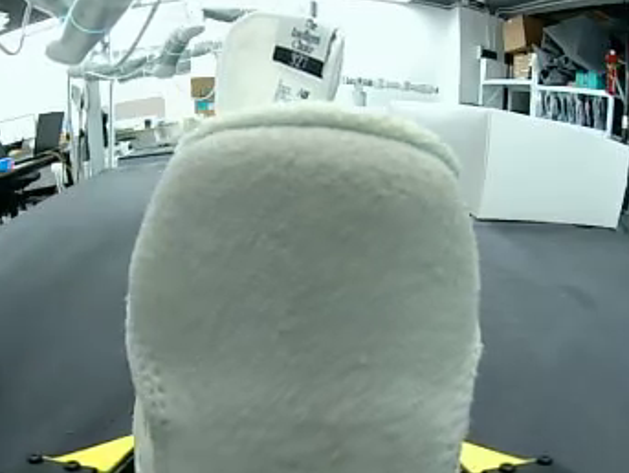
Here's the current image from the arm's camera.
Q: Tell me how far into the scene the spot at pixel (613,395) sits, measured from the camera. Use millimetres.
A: 154 millimetres.
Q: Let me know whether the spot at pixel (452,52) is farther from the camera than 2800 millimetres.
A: Yes.
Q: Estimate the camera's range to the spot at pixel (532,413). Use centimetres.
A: 14.8 centimetres.
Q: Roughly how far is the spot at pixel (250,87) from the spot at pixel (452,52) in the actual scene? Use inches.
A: 206.2 inches.
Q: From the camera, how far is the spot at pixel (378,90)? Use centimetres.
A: 393.3 centimetres.
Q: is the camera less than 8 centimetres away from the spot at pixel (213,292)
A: Yes.
